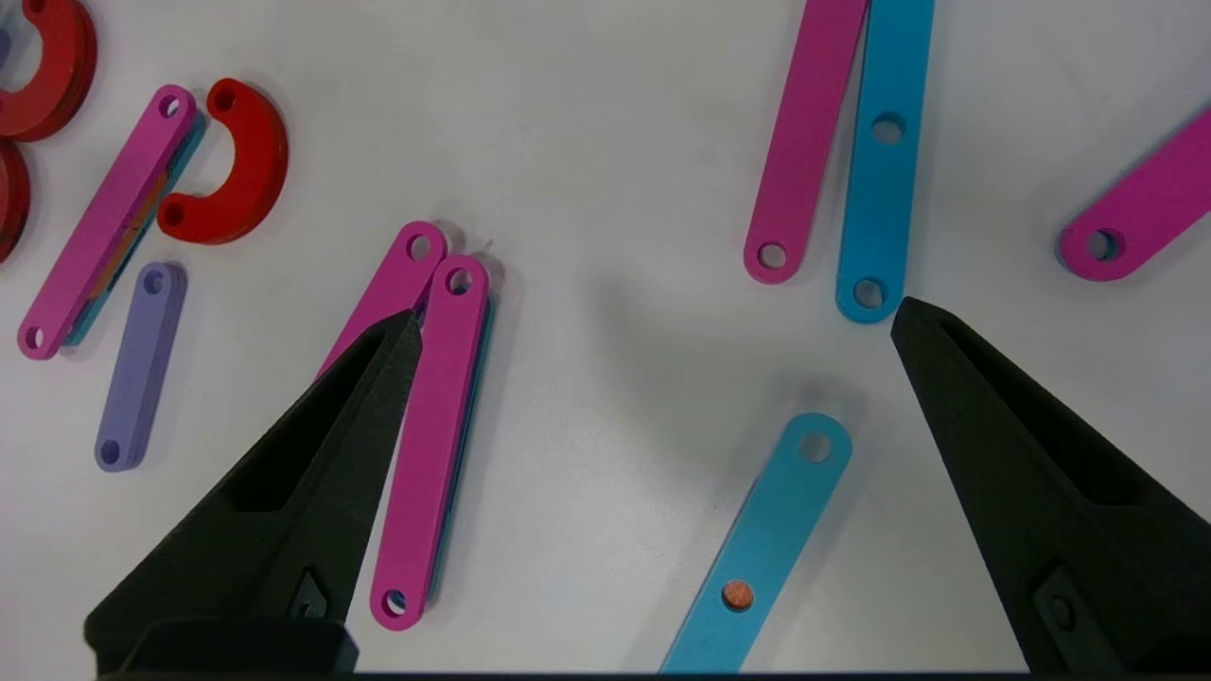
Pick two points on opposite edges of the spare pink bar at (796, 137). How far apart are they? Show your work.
Real size ≈ 1.8 cm
Endpoints: (773, 131), (832, 146)
Size in pixels = √((832 − 773)² + (146 − 131)²) = 61 px
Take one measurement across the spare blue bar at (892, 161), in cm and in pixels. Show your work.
Real size ≈ 1.9 cm
Endpoints: (851, 156), (916, 164)
Size in pixels = √((916 − 851)² + (164 − 156)²) = 65 px
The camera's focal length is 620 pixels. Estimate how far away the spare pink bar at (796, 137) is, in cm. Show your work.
Depth = focal length × real size ÷ size in pixels = 620 × 1.8 ÷ 61 = 18.3 cm
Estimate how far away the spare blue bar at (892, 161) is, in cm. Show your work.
Depth = focal length × real size ÷ size in pixels = 620 × 1.9 ÷ 65 = 18.1 cm
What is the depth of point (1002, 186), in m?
0.183
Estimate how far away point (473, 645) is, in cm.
21.1
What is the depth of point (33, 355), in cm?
25.2
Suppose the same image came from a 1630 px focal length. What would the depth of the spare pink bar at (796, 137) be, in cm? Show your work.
Depth = focal length × real size ÷ size in pixels = 1630 × 1.8 ÷ 61 = 48.1 cm
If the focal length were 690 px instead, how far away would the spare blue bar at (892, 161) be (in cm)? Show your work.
Depth = focal length × real size ÷ size in pixels = 690 × 1.9 ÷ 65 = 20.2 cm
